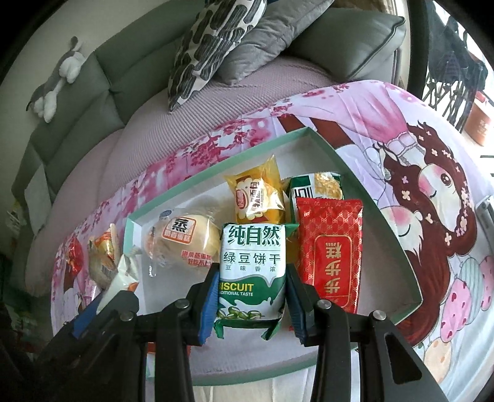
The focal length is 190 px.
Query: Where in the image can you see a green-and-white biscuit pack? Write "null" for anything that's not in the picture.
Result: (252, 272)
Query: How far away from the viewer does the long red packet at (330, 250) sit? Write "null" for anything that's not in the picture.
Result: 0.144 m
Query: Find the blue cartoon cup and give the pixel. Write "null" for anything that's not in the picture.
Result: null
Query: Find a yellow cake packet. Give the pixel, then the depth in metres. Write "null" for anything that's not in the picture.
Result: (256, 195), 0.168 m
